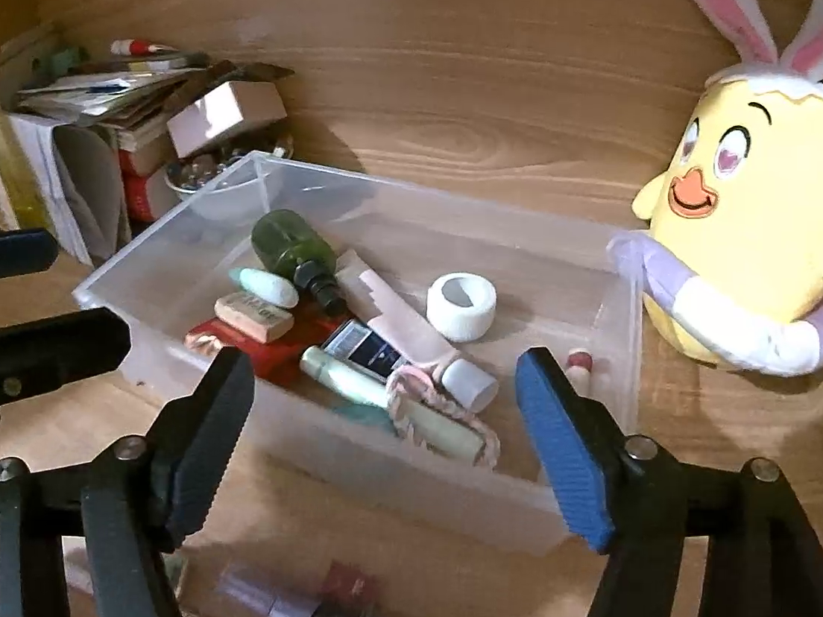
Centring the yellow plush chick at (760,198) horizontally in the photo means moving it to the left.
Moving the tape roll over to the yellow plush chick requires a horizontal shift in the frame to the right.
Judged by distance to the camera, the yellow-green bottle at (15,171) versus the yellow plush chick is farther.
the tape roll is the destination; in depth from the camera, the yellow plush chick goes farther
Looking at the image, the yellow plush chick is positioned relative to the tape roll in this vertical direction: up.
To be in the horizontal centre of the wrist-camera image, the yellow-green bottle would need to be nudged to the right.
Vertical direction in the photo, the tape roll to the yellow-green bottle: up.
